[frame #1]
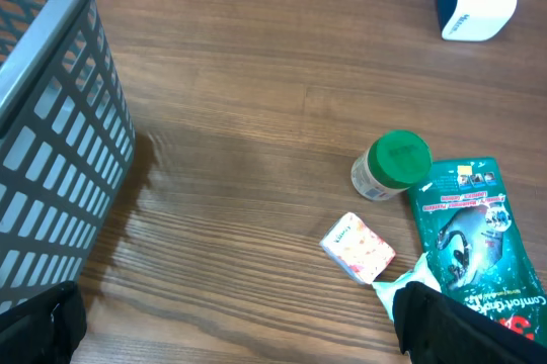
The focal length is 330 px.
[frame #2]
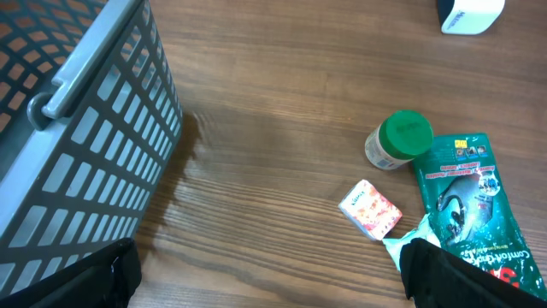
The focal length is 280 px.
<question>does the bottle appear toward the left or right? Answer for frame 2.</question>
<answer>right</answer>
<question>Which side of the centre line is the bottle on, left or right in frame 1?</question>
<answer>right</answer>
